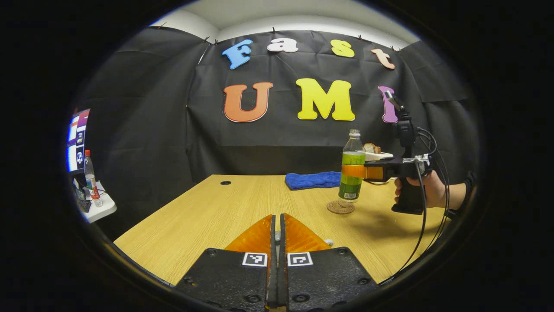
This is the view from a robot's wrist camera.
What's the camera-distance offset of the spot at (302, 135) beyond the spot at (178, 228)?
about 501 mm
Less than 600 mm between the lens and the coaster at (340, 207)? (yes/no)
yes
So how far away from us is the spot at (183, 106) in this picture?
about 713 mm
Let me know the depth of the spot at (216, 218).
about 312 mm
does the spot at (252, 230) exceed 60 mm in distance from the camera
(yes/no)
yes
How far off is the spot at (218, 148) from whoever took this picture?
about 768 mm
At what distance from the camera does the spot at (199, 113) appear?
about 745 mm
